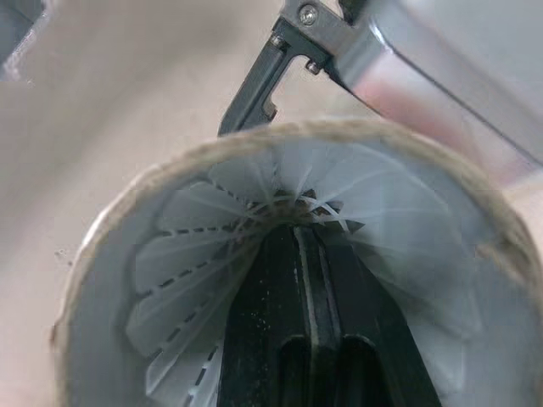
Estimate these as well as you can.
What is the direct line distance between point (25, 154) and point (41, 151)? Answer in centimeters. Around 0.7 cm
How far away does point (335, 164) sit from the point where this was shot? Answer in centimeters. Around 7.1 cm
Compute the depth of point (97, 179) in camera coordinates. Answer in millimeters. Around 166 mm
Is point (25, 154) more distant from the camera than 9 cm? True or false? True
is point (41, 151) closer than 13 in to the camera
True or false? True
